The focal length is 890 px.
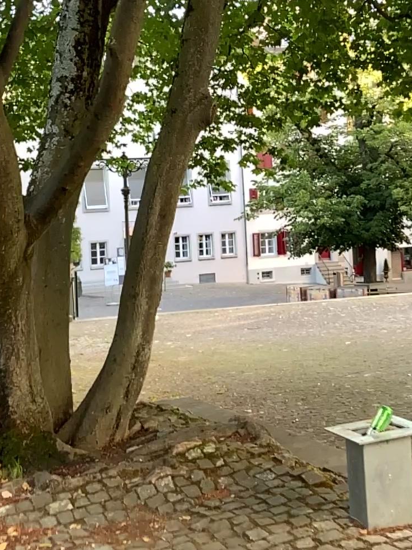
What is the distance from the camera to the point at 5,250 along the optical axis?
4.80m

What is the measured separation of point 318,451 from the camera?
16.3 feet

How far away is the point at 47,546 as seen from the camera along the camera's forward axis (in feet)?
12.8

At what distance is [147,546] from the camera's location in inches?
151

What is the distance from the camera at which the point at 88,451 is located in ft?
16.5

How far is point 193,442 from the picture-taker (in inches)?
201

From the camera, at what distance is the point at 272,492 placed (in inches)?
172

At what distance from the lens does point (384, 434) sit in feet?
13.2

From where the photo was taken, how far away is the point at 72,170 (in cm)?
449
